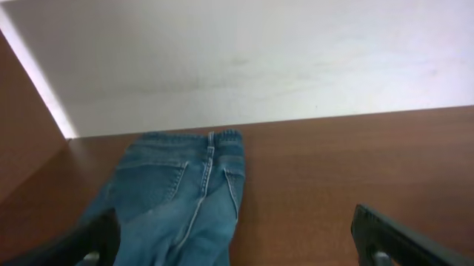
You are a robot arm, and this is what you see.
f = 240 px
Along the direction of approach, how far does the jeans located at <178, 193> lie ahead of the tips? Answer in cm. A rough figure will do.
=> Still 23 cm.
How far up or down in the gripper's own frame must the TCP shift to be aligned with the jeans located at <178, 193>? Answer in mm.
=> You'd move 184 mm down.
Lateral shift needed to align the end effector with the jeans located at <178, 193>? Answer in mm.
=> 96 mm left.
